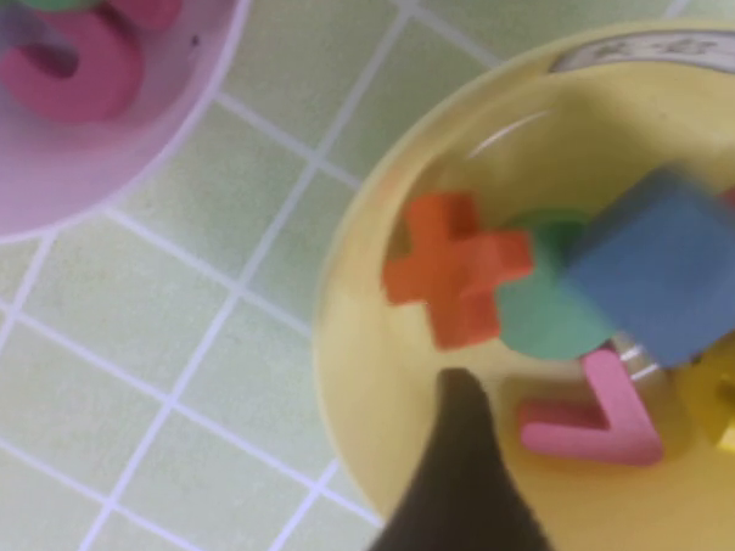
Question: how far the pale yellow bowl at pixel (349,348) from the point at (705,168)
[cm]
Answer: Approx. 8.9cm.

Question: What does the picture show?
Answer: A yellow bowl holding colourful shapes, including an orange cross and a blue block, sits on a pale green surface with white grid lines, beside part of a pink bowl.

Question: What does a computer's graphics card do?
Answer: It processes and renders images for the display.

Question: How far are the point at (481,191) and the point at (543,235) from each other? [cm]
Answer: Approx. 1.9cm.

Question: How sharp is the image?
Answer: Somewhat blurry

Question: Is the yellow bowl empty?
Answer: No, it has several colourful pieces in it.

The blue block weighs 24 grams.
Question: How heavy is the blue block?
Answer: 24 grams

